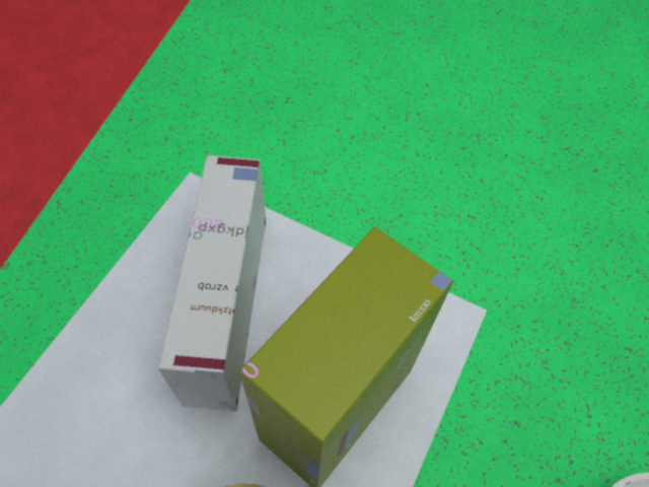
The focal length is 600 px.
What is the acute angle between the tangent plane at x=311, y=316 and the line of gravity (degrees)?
90

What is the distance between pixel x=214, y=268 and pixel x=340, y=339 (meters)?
0.117

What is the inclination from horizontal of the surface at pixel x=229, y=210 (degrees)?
0

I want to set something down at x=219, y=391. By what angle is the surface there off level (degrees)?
90

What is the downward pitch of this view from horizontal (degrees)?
60

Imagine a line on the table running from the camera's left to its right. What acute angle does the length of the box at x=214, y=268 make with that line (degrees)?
85

